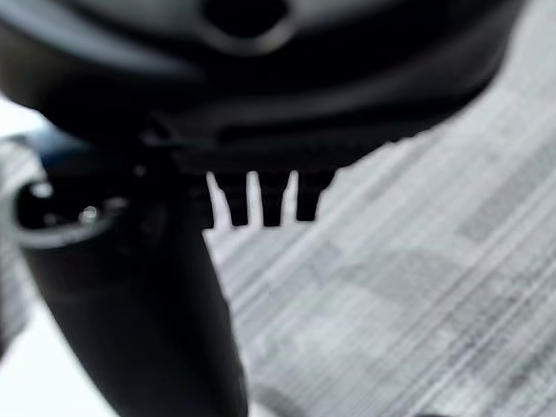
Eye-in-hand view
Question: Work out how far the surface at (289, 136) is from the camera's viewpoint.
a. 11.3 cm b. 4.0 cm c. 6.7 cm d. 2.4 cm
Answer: c.

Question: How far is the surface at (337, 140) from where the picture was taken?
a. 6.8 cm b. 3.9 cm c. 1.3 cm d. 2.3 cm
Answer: a.

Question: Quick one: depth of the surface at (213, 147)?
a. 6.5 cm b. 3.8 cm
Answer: a.

